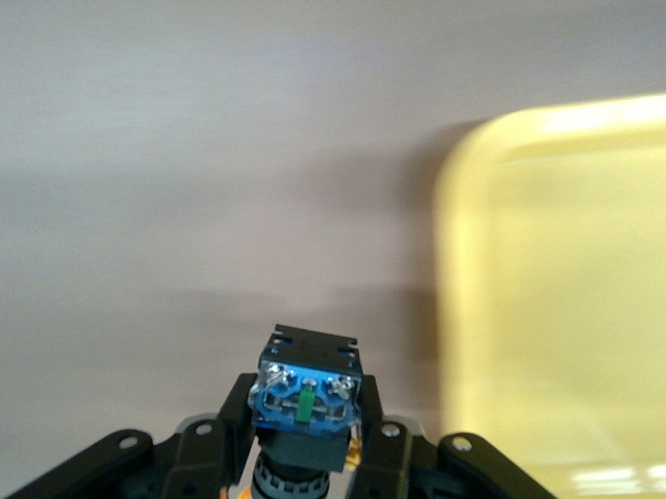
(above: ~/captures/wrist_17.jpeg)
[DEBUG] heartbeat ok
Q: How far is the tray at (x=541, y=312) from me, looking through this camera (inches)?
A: 9.0in
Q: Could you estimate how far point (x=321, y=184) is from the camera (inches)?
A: 8.4in
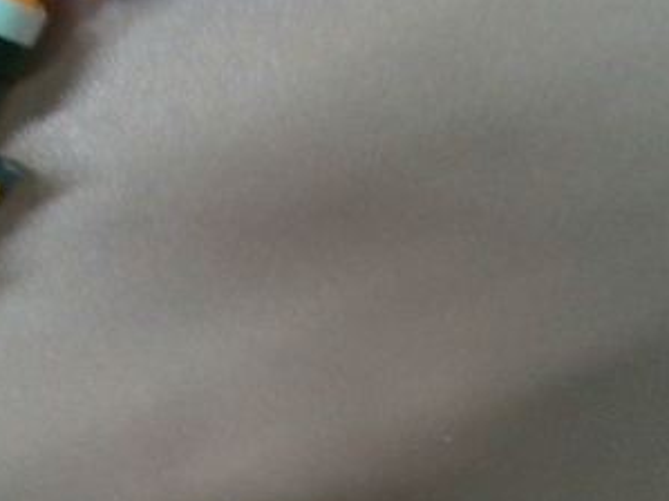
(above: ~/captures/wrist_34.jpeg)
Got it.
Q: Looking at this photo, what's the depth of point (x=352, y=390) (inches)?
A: 6.5in
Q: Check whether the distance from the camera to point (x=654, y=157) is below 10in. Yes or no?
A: Yes
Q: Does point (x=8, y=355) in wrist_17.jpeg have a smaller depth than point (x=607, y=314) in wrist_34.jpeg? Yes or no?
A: No
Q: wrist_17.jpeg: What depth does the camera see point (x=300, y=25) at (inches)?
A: 7.6in
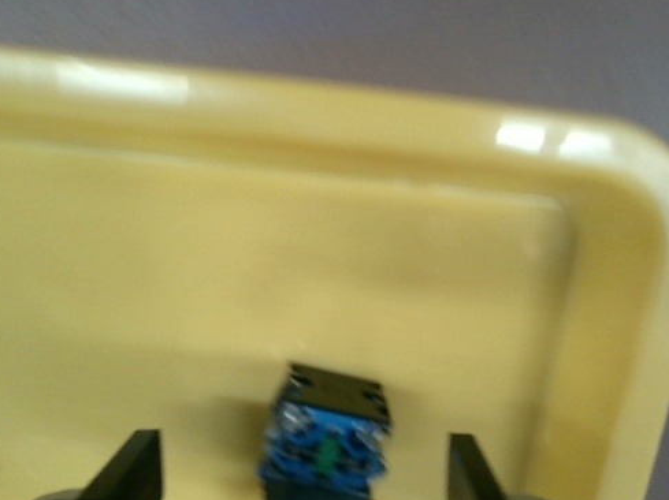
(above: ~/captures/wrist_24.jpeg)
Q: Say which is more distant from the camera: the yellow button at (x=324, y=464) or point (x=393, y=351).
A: Point (x=393, y=351)
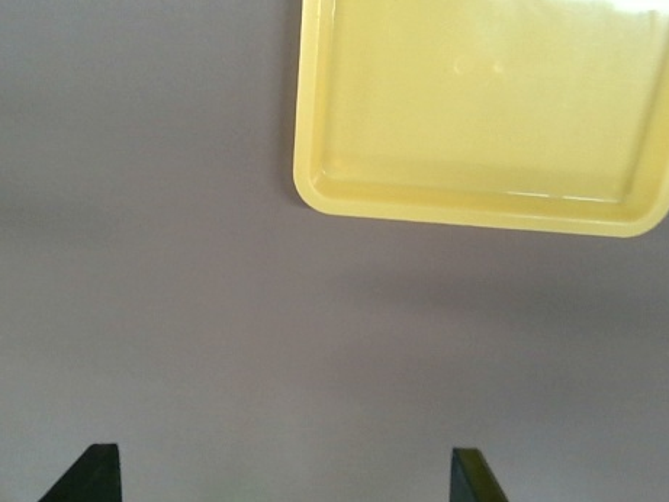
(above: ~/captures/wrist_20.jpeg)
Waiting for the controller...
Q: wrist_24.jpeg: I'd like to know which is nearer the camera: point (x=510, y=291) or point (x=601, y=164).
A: Point (x=601, y=164)
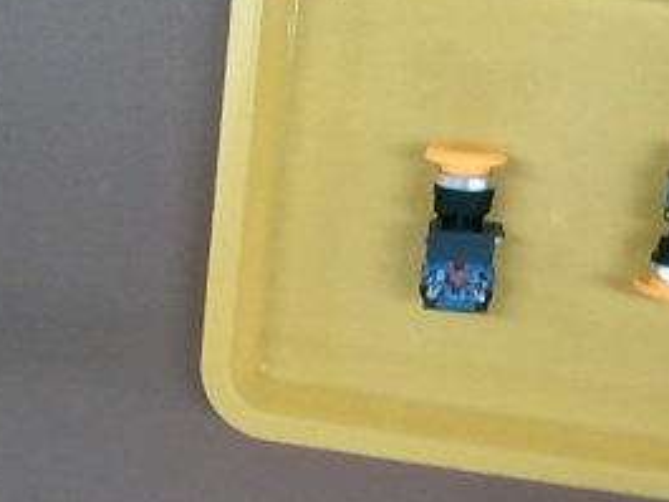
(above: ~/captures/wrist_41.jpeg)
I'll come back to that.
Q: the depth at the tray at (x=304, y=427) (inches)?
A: 19.7in
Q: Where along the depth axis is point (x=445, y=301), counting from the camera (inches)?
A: 18.8in
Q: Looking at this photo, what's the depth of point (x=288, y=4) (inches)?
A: 19.1in
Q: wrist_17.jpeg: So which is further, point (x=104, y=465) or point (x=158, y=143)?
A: Point (x=158, y=143)
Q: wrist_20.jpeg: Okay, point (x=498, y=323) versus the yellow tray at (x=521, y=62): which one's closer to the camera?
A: The yellow tray at (x=521, y=62)
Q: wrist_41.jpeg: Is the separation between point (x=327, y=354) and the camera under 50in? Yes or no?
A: Yes
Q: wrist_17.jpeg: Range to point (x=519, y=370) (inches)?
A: 9.4in
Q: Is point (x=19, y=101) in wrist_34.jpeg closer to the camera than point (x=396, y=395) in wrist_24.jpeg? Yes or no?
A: Yes
